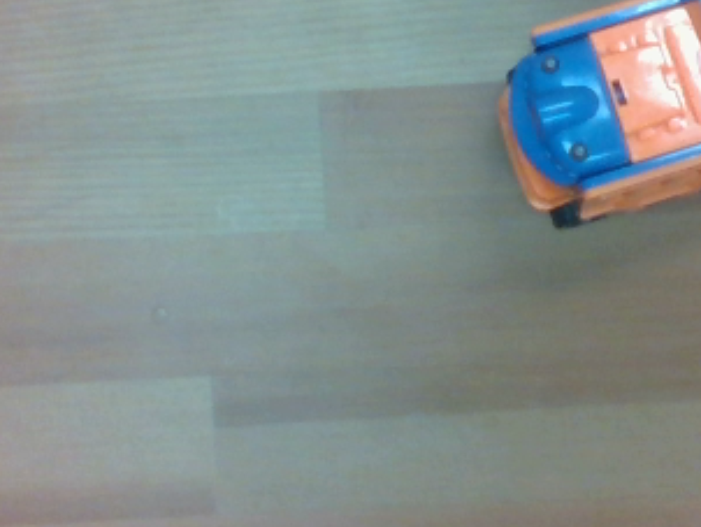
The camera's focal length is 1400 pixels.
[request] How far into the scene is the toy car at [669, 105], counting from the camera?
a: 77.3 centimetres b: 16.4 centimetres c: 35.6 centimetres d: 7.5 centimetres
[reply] c
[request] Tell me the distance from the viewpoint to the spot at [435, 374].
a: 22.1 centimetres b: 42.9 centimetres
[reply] b
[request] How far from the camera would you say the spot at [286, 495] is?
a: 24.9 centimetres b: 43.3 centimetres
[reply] b
